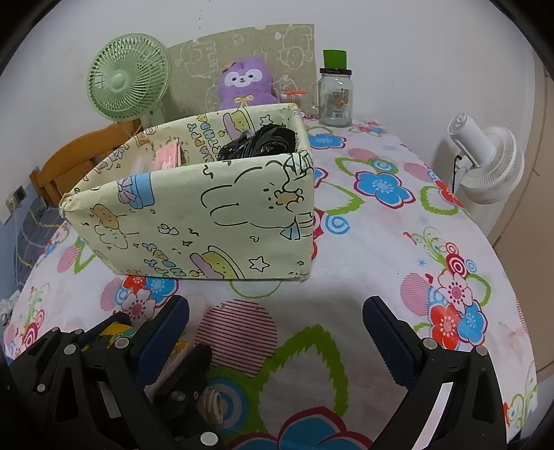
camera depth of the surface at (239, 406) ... 9.8 cm.
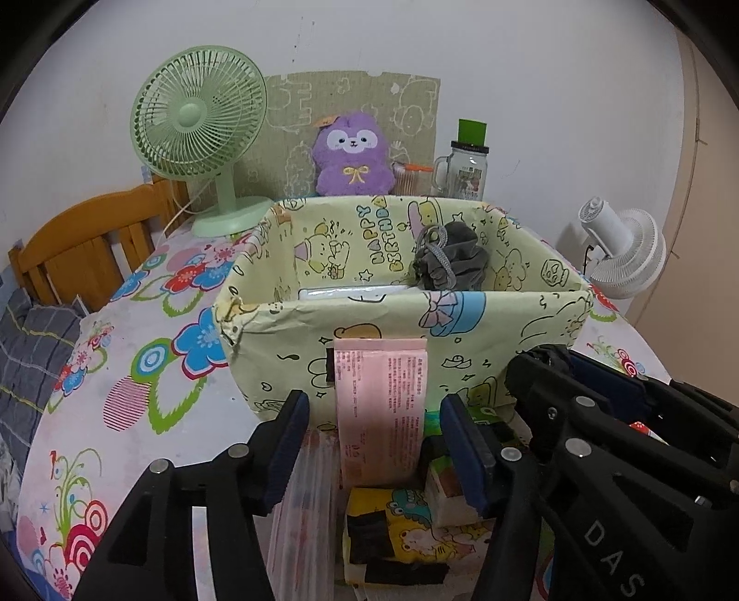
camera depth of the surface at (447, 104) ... 46.6 cm.
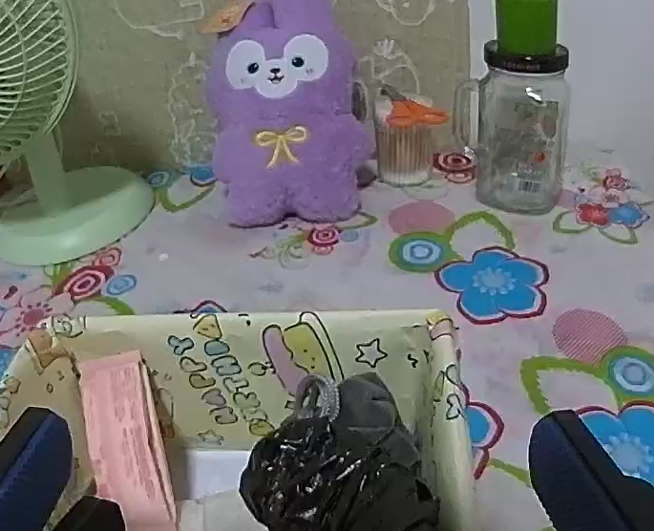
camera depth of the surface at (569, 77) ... 56.9 cm.
